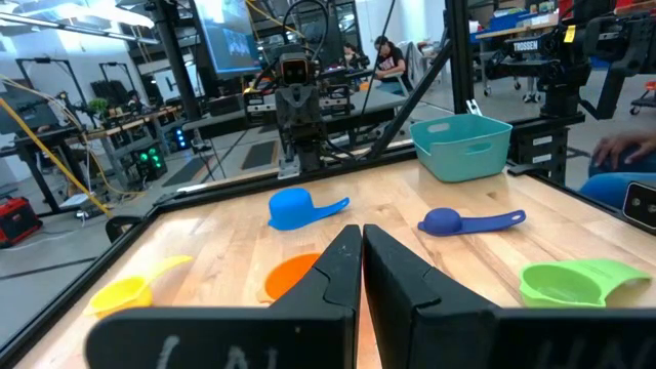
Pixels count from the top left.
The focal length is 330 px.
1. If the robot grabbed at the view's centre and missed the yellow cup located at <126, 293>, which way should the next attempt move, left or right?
left
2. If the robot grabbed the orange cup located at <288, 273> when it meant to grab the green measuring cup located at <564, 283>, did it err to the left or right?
left
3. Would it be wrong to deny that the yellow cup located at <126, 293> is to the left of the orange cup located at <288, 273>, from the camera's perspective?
yes
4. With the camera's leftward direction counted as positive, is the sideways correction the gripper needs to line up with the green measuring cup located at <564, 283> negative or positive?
negative
